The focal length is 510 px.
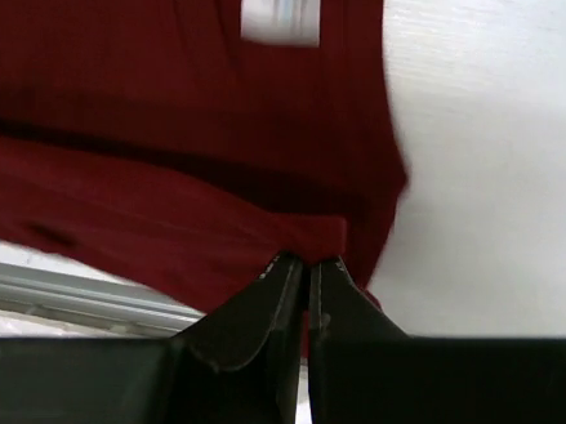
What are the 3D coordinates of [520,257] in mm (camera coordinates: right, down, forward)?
(109, 21, 223)

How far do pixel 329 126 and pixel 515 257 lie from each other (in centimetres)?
10.6

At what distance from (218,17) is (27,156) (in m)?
0.10

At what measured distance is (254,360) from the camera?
0.219 ft

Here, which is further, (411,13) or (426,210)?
(426,210)

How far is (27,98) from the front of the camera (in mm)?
221

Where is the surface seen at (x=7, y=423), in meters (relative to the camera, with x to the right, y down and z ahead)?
(-0.017, 0.013, 0.034)

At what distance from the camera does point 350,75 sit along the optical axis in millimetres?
189

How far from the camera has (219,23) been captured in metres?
0.19

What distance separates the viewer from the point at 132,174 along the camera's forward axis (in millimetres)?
217

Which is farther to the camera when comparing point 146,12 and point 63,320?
point 63,320

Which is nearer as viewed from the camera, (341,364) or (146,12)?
(341,364)

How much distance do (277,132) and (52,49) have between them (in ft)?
0.31

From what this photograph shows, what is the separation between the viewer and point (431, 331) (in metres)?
0.25

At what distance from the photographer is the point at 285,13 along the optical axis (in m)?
0.18

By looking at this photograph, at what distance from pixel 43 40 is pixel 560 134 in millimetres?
211

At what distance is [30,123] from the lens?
226 mm

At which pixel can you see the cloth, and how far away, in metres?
[114, 76], 0.207 metres
